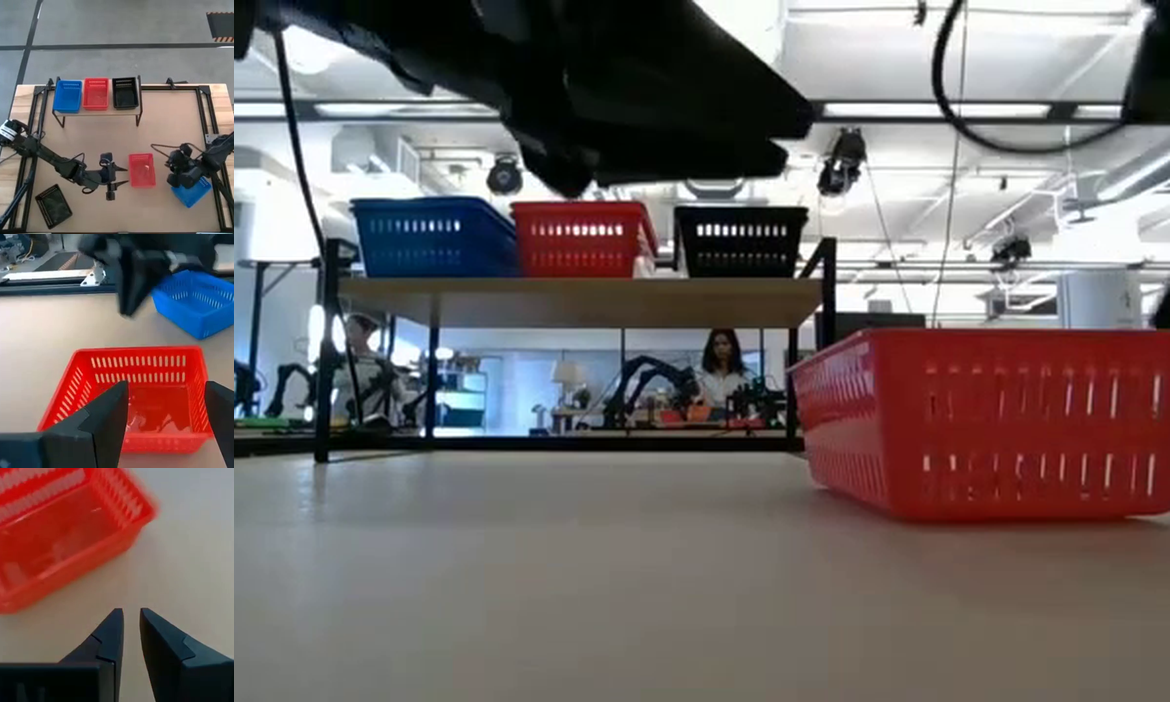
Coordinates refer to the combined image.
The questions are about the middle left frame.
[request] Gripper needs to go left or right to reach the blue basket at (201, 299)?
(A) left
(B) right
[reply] (B) right
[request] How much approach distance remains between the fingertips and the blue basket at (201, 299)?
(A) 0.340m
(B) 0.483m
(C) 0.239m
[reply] (A) 0.340m
